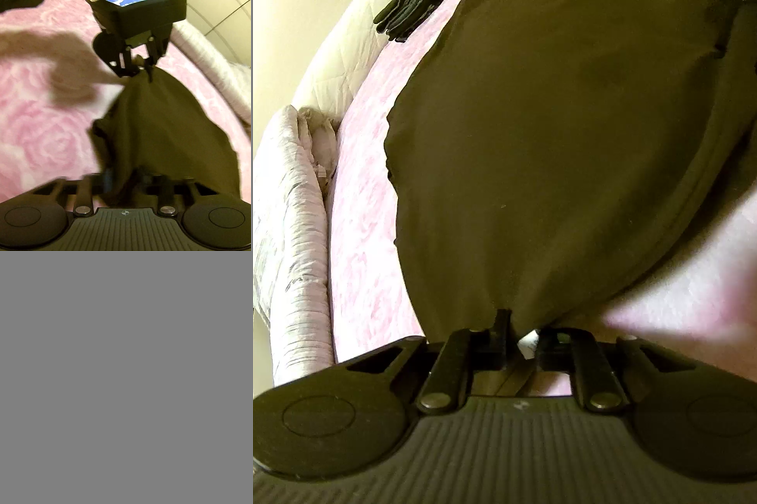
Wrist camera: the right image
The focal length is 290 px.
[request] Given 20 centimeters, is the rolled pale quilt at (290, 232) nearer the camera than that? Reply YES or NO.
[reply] NO
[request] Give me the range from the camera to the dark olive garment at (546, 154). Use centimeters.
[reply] 16.1 centimeters
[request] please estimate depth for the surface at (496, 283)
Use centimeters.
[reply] 16.8 centimeters
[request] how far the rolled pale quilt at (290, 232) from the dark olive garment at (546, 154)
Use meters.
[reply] 0.601 meters
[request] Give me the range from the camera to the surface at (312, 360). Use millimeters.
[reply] 359 millimeters
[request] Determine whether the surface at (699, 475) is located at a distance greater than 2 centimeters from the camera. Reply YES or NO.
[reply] YES
